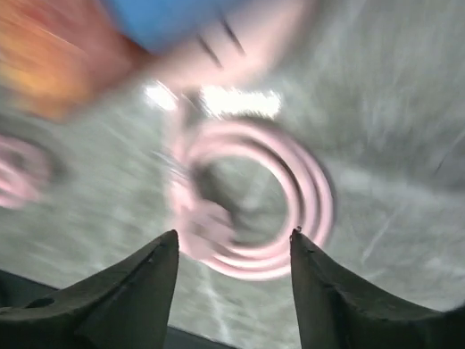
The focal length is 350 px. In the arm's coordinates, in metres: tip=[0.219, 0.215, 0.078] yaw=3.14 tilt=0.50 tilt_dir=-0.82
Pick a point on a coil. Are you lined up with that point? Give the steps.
Coil: pixel (256, 208)
Spot straight below the gripper: (278, 174)
Gap right in the image ≈ -0.013 m
Gap up in the image ≈ -0.027 m
Image right, in the arm's axes = (cos(yaw), sin(yaw)) = (cos(3.14), sin(3.14)) = (-1.000, 0.002)
Image up, in the arm's axes = (-sin(yaw), cos(yaw)) = (-0.002, -1.000)
Move = gap right · image right + gap up · image up = -0.013 · (-1.000, 0.002) + (-0.027) · (-0.002, -1.000) = (0.013, 0.027) m
New position = tip + move = (0.219, 0.215) + (0.013, 0.027) = (0.232, 0.242) m
Length of the move = √(0.013² + 0.027²) = 0.030 m
Lined up (within 0.02 m)? 0.030 ≥ 0.02, so no
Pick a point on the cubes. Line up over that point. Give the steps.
Cubes: pixel (42, 47)
Spot straight below the gripper: (278, 174)
Gap right in the image ≈ -0.058 m
Gap up in the image ≈ 0.076 m
Image right, in the arm's axes = (cos(yaw), sin(yaw)) = (cos(3.14), sin(3.14)) = (-1.000, 0.002)
Image up, in the arm's axes = (-sin(yaw), cos(yaw)) = (-0.002, -1.000)
Move = gap right · image right + gap up · image up = -0.058 · (-1.000, 0.002) + 0.076 · (-0.002, -1.000) = (0.058, -0.076) m
New position = tip + move = (0.219, 0.215) + (0.058, -0.076) = (0.277, 0.139) m
Length of the move = √(0.058² + (-0.076)²) = 0.096 m
Already lined up (within 0.02 m)? 0.096 ≥ 0.02, so no
